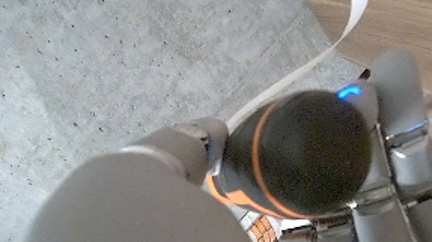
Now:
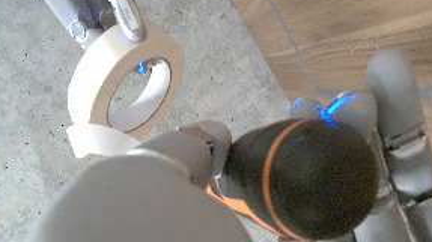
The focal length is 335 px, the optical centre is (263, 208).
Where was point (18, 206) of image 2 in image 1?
[27, 135]
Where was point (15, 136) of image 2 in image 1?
[4, 59]
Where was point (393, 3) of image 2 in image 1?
out of view
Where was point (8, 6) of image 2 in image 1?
out of view
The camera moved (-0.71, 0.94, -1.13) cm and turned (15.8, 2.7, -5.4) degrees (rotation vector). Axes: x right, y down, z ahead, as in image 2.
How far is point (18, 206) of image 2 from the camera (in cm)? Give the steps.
Same point in image 1: (27, 135)
Lens distortion: small, but non-square pixels can throw off triangulation
Depth by eye ≈ 80.0 cm
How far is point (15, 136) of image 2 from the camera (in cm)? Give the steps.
Same point in image 1: (4, 59)
Lens distortion: small, but non-square pixels can throw off triangulation
Depth by eye ≈ 76.0 cm
